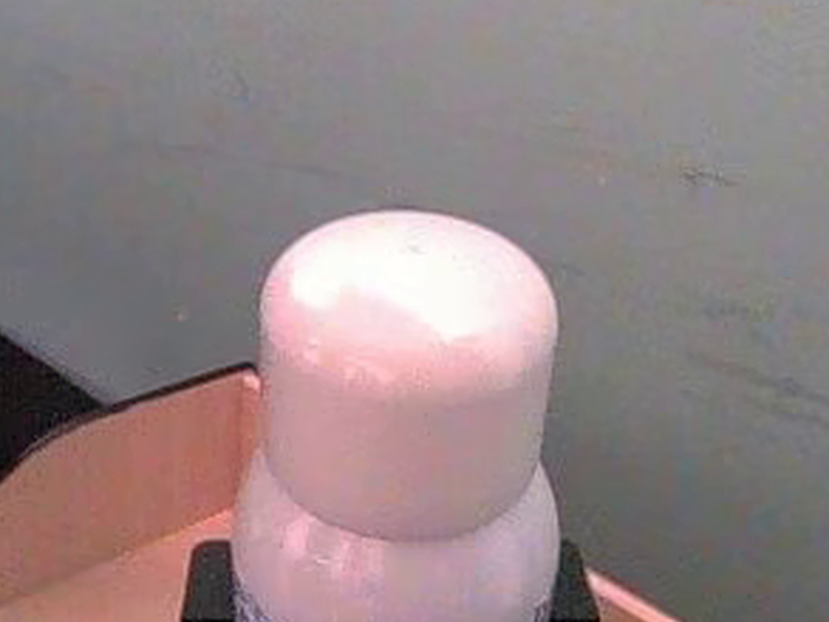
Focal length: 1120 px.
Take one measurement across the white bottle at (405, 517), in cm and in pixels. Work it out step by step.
True size ≈ 3.8 cm
Endpoints: (236, 517), (555, 517)
Size in the image = 555 − 236 = 319 px
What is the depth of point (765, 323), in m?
0.351
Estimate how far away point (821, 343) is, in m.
0.339
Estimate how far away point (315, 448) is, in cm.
11.8
